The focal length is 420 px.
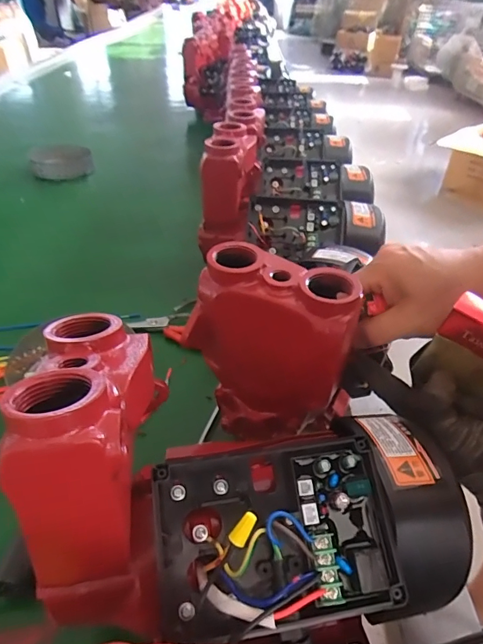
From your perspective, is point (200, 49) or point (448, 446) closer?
point (448, 446)

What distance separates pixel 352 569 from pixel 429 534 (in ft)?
0.19

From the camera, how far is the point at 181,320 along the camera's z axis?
0.57 m

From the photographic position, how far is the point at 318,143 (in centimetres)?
77.3

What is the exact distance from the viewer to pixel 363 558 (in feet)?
0.69

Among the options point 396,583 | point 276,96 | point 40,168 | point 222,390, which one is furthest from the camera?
point 276,96

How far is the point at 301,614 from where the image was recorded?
0.665ft

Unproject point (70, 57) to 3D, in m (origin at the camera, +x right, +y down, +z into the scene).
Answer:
(-0.865, -1.343, 2.215)

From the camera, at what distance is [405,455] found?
0.843 feet

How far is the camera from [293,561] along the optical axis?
221mm

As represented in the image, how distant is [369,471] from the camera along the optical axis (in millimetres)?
236

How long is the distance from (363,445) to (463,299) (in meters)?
0.12

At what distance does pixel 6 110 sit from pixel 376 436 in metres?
1.47

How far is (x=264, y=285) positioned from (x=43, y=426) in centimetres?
17.5

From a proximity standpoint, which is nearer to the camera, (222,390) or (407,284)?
(407,284)

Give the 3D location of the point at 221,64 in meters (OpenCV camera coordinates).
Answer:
(-0.057, -0.738, 1.239)

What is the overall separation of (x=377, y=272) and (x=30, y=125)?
1.27 m

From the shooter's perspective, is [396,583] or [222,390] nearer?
[396,583]

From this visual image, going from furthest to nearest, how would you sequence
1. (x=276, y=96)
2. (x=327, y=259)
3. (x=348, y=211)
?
(x=276, y=96) > (x=348, y=211) > (x=327, y=259)

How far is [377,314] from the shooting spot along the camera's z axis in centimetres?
34.7

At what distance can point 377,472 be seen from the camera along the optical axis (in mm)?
237

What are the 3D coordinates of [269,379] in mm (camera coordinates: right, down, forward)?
(22, 44, 323)

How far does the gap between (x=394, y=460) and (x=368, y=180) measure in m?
0.52
